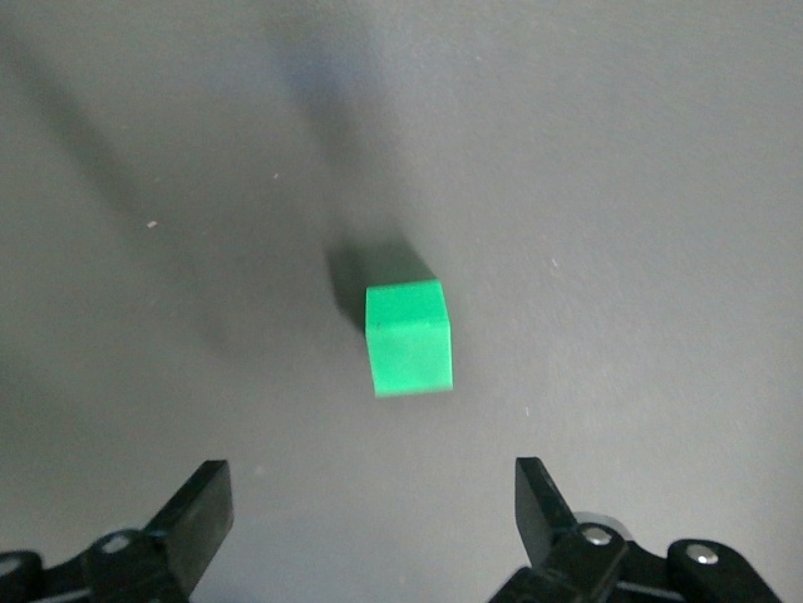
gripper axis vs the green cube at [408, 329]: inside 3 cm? No.
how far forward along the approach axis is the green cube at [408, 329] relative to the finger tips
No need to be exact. About 5 cm.
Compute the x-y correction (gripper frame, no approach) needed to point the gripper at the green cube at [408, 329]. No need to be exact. 1 cm right / 5 cm up.
